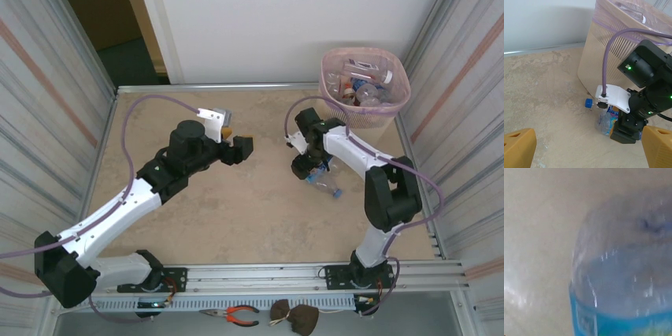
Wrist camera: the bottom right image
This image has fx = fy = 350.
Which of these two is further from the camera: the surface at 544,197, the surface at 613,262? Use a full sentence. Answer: Out of the surface at 544,197 and the surface at 613,262, the one further from the camera is the surface at 544,197.
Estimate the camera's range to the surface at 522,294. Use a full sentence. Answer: From the look of it, the surface at 522,294 is 6.5 in from the camera.
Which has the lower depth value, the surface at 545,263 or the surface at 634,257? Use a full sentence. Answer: Weighing the surface at 545,263 against the surface at 634,257 for camera distance, the nearer is the surface at 634,257.
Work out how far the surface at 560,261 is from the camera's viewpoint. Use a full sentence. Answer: The surface at 560,261 lies at roughly 6.3 in from the camera.
